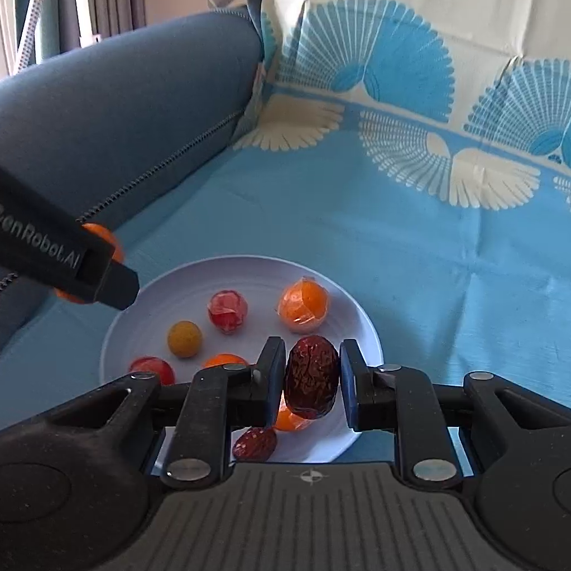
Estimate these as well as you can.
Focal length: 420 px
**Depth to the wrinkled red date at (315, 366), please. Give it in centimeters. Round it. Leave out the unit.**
12

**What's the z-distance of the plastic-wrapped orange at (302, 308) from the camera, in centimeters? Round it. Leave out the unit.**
30

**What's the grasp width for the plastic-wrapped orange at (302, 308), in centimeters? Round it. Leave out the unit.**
4

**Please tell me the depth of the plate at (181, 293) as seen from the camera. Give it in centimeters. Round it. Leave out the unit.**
33

